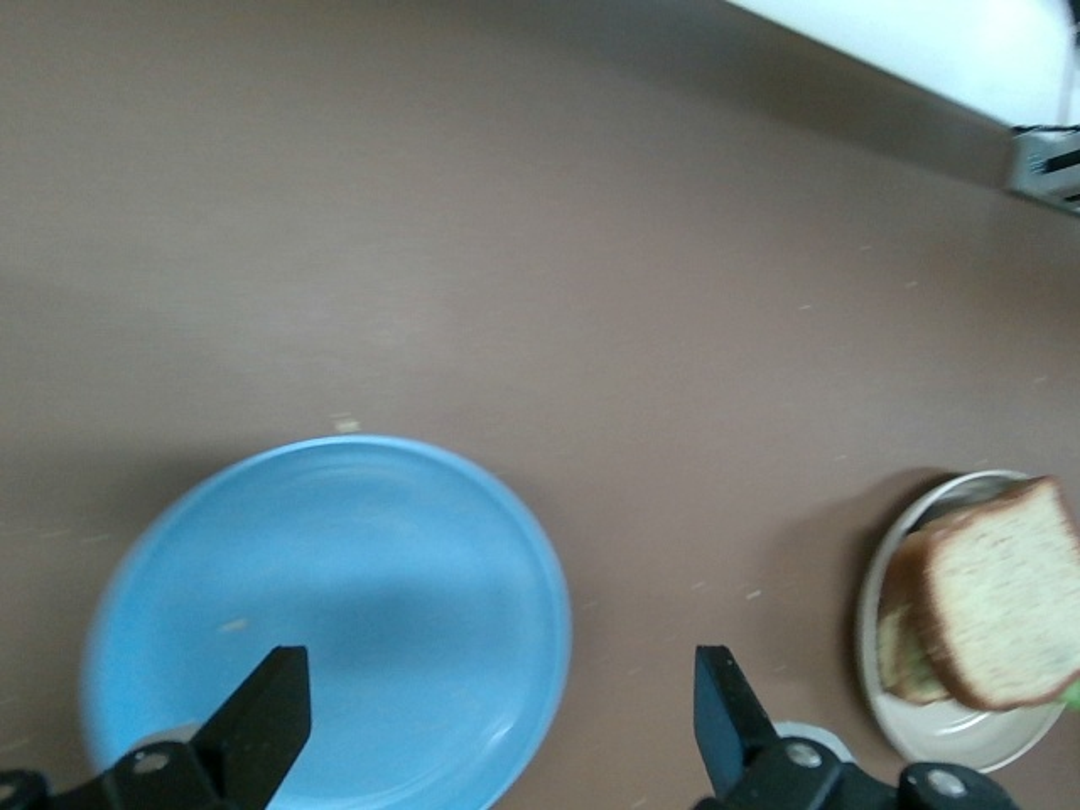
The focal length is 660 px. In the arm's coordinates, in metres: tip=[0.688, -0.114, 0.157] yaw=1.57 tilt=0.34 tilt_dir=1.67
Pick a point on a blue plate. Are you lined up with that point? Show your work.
Blue plate: at (377, 552)
Where the gripper would land: (417, 526)
Gap right in the image ~ -0.019 m
Gap up in the image ~ -0.011 m
Image right, in the arm's axes = (cos(yaw), sin(yaw)) = (cos(1.57), sin(1.57)) = (0.001, 1.000)
Image up, in the arm's axes = (-sin(yaw), cos(yaw)) = (-1.000, 0.001)
Move = gap right * image right + gap up * image up = -0.019 * (0.001, 1.000) + (-0.011) * (-1.000, 0.001) = (0.011, -0.019) m
Goal = tip + move = (0.688, -0.114) + (0.011, -0.019) = (0.699, -0.133) m
Distance to move = sqrt(0.011**2 + (-0.019)**2) = 0.022 m
Lined up (within 0.02 m)? 0.022 >= 0.02, so no
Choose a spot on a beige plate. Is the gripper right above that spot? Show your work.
Beige plate: at (939, 733)
Where the gripper would land: (417, 526)
Gap right in the image ~ 0.332 m
Gap up in the image ~ -0.167 m
Image right, in the arm's axes = (cos(yaw), sin(yaw)) = (cos(1.57), sin(1.57)) = (0.001, 1.000)
Image up, in the arm's axes = (-sin(yaw), cos(yaw)) = (-1.000, 0.001)
Move = gap right * image right + gap up * image up = 0.332 * (0.001, 1.000) + (-0.167) * (-1.000, 0.001) = (0.167, 0.332) m
Goal = tip + move = (0.688, -0.114) + (0.167, 0.332) = (0.855, 0.218) m
Distance to move = sqrt(0.167**2 + 0.332**2) = 0.372 m
Lined up (within 0.02 m)? 0.372 >= 0.02, so no
